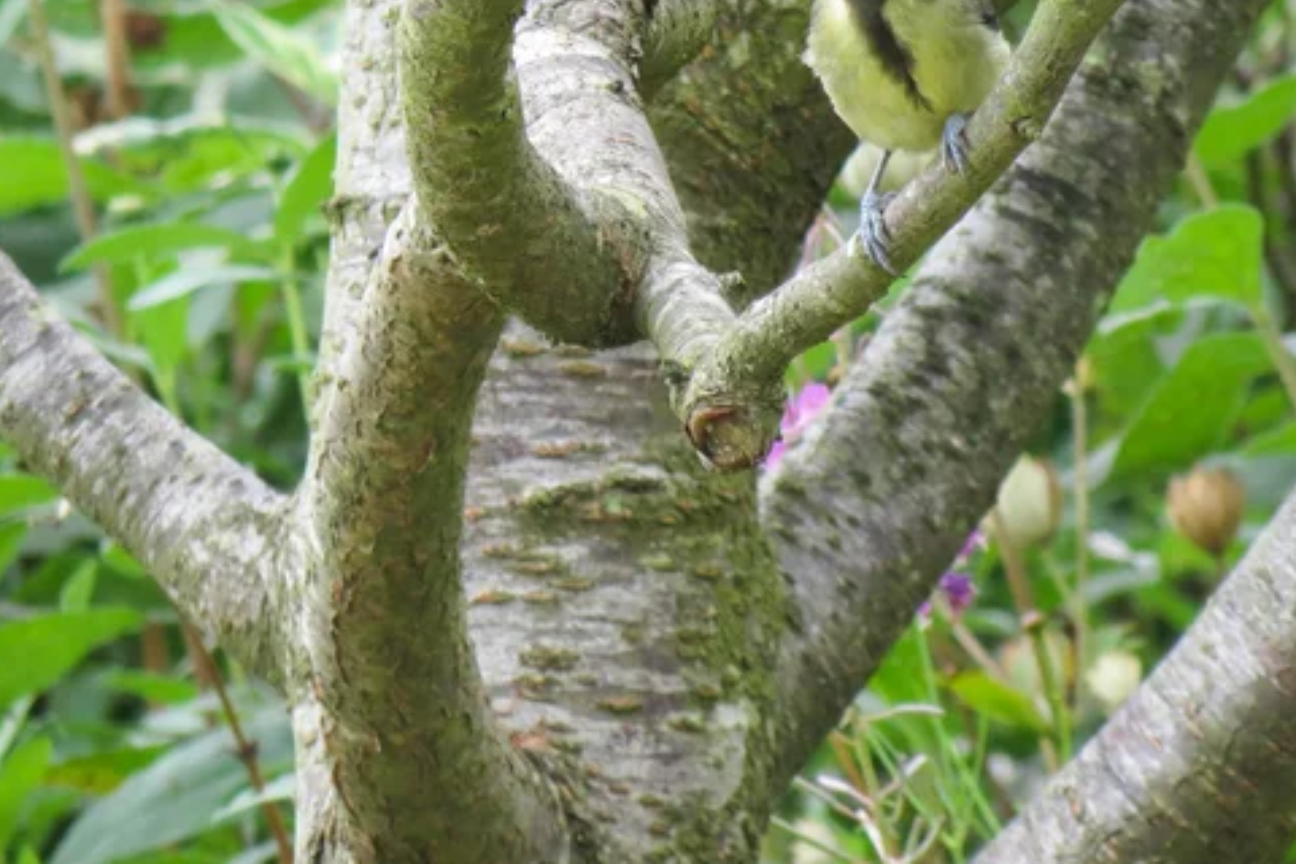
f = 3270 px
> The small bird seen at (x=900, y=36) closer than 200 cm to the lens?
Yes.
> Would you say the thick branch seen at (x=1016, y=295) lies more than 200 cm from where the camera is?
No.
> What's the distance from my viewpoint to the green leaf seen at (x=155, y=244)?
106.4 cm.
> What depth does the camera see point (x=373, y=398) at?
74.0 cm.
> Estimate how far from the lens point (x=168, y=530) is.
89.9 cm.
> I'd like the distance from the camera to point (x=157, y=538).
90.1 cm.
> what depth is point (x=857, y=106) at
93.8 cm.
